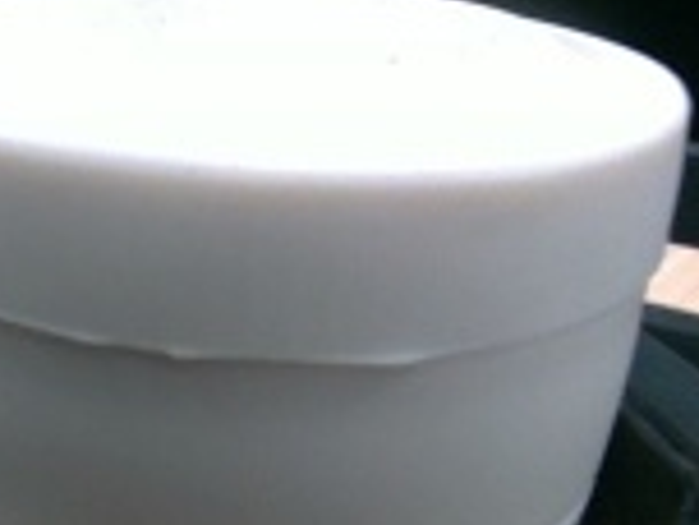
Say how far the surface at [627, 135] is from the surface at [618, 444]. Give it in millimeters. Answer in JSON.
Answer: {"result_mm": 33}
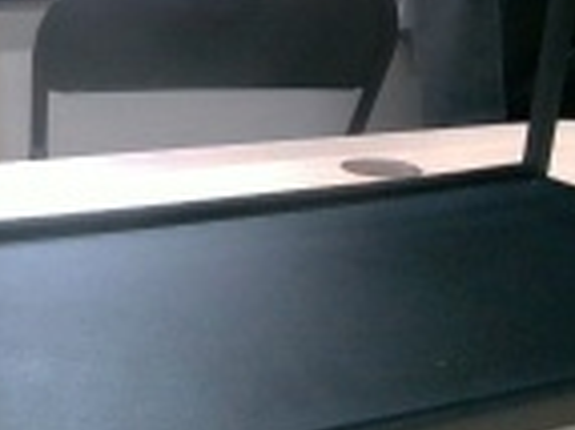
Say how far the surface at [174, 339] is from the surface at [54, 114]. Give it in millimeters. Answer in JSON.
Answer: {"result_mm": 1409}
